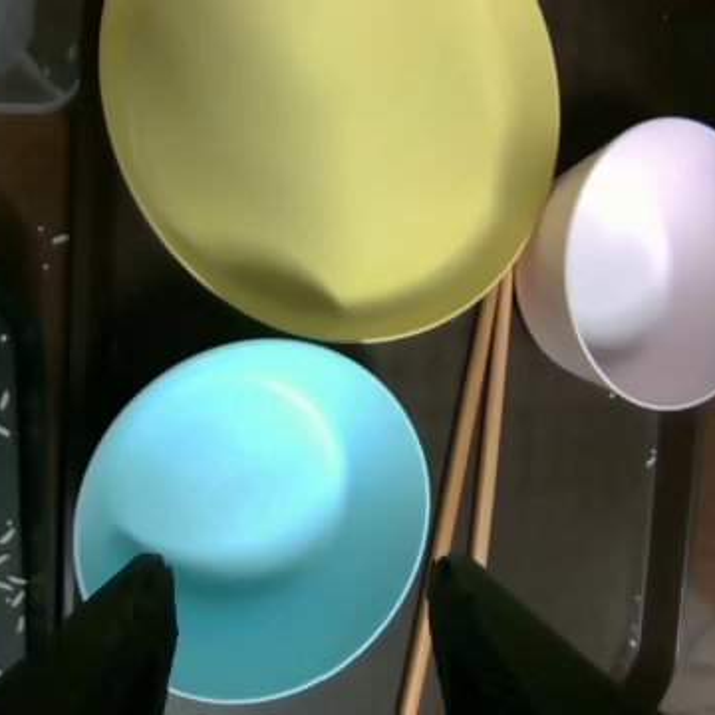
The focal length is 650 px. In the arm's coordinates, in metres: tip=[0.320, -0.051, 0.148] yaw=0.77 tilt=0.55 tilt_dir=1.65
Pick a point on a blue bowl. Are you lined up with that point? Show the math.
Blue bowl: pixel (255, 505)
Spot straight below the gripper: (145, 436)
Error right in the image: about 0.043 m
Error up in the image: about -0.030 m
Image right, in the arm's axes = (cos(yaw), sin(yaw)) = (cos(0.77), sin(0.77)) = (0.718, 0.696)
Image up, in the arm's axes = (-sin(yaw), cos(yaw)) = (-0.696, 0.718)
Move = error right * image right + error up * image up = 0.043 * (0.718, 0.696) + (-0.030) * (-0.696, 0.718) = (0.052, 0.008) m
Target = tip + move = (0.320, -0.051) + (0.052, 0.008) = (0.372, -0.043) m
Length of the move = sqrt(0.052^2 + 0.008^2) = 0.053 m
Lined up (within 0.02 m)? 0.053 >= 0.02, so no
